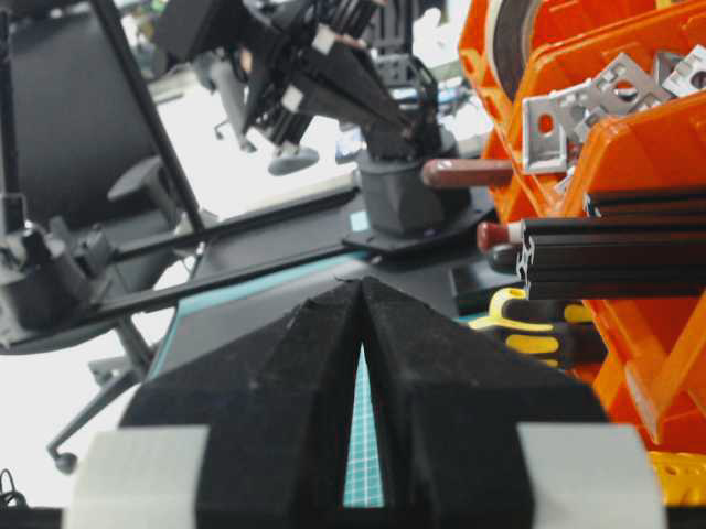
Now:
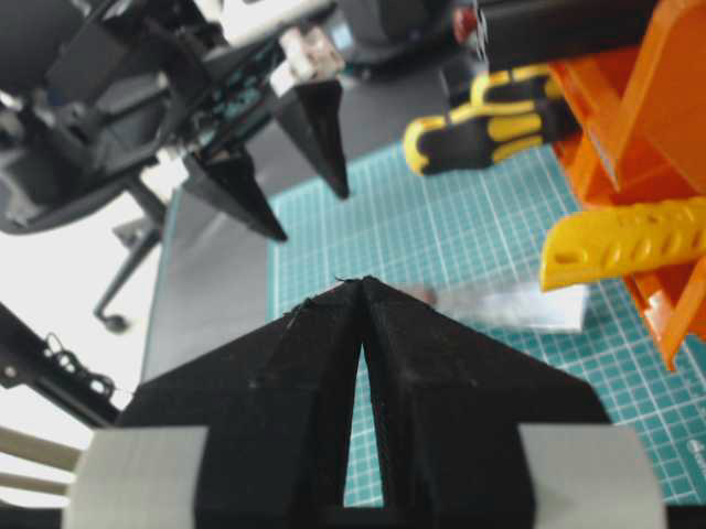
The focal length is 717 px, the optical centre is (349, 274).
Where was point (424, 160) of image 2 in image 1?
hidden
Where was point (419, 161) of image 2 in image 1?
hidden
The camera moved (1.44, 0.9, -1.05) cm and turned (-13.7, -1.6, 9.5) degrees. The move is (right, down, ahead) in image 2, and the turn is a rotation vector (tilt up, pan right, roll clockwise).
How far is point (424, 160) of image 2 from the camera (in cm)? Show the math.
Same point in image 1: hidden, so can't triangulate
Estimated depth ≈ 40.8 cm
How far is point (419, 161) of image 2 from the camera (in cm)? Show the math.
Same point in image 1: hidden, so can't triangulate
Estimated depth ≈ 41.0 cm
